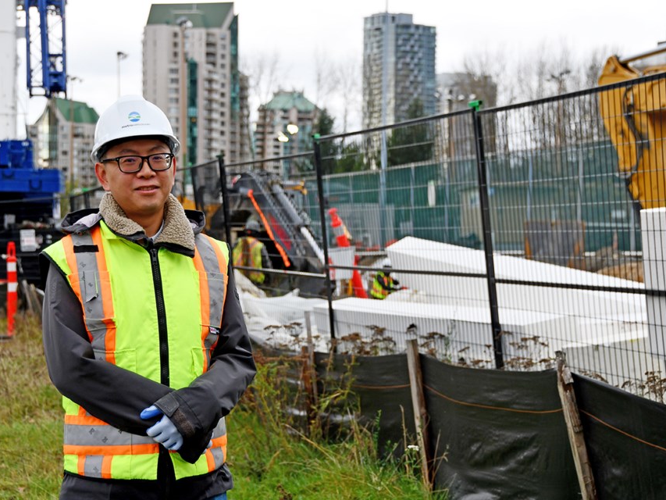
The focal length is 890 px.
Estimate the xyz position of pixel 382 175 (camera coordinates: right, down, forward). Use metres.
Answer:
(0.43, -0.64, 7.68)

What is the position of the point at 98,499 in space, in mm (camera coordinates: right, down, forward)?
(-725, 772, 2739)

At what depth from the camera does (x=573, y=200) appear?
600 cm

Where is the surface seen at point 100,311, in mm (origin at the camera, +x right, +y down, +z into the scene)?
(-730, 192, 2776)

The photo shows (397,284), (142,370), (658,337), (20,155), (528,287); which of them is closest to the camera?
(142,370)

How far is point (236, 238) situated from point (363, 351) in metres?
5.52

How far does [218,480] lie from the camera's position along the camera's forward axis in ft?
9.67

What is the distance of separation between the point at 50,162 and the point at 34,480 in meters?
47.6

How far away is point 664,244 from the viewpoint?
5455 millimetres

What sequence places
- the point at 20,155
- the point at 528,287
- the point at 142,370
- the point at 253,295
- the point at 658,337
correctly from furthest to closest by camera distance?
the point at 20,155
the point at 253,295
the point at 528,287
the point at 658,337
the point at 142,370

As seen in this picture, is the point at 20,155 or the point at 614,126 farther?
the point at 20,155

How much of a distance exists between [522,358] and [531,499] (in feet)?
4.57

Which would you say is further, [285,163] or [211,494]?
[285,163]

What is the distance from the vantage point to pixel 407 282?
8.80 metres

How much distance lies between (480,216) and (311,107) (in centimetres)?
7097

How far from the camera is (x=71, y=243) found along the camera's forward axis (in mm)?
2882

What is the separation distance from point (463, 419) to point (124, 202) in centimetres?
306

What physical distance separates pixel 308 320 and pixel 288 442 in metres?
1.07

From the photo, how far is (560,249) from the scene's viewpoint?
6260mm

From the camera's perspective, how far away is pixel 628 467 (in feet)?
14.1

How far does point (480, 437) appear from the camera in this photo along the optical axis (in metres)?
5.27

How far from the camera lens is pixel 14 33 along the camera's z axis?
20.9 m

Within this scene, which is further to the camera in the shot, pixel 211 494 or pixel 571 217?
pixel 571 217
